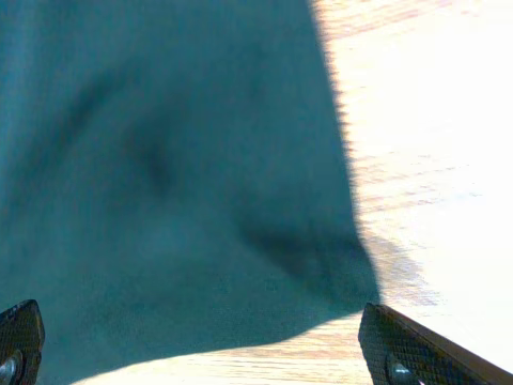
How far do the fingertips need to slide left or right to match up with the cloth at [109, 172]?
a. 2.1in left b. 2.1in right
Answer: a. 2.1in left
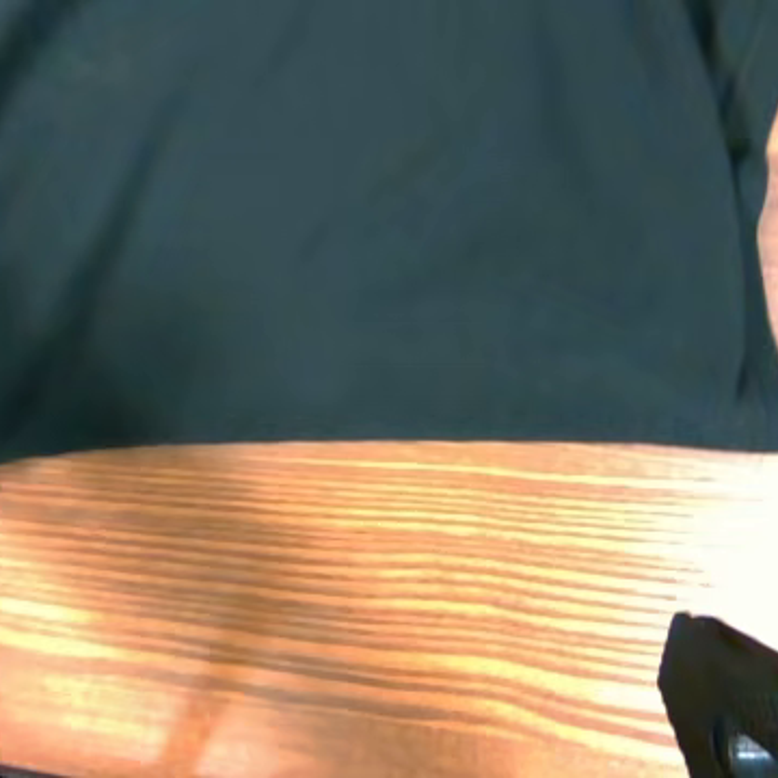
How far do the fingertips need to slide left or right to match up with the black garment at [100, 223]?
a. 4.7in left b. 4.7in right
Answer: a. 4.7in left
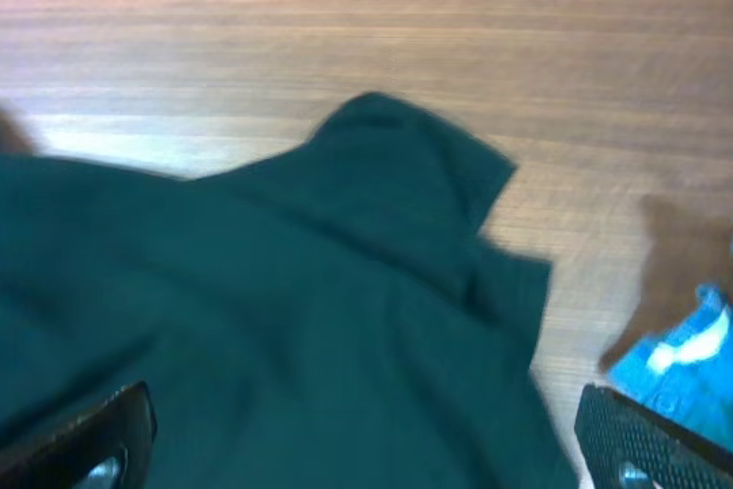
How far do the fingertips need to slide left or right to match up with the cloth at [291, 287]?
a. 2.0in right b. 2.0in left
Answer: b. 2.0in left
